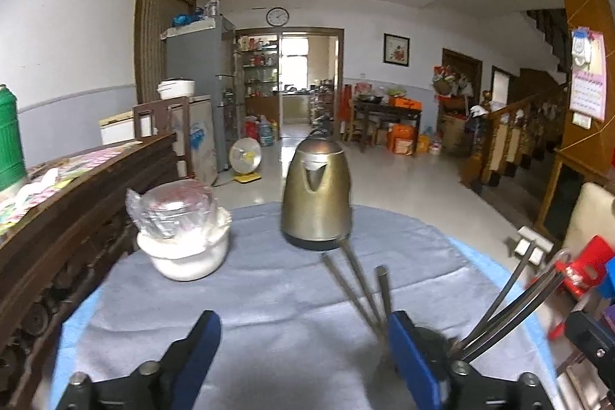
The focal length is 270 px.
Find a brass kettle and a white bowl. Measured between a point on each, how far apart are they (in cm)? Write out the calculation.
Brass kettle: pixel (316, 208), depth ~ 50.1 cm
White bowl: pixel (167, 254), depth ~ 39.5 cm
Offset in the image plane ~ 26.1 cm
Depth offset = 50.1 - 39.5 = 10.6 cm
Total distance = sqrt(offset in the image plane**2 + depth offset**2) = sqrt(26.1**2 + 10.6**2) = 28.2 cm
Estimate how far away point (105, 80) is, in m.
1.286
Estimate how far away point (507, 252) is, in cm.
158.4
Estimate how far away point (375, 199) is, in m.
2.264
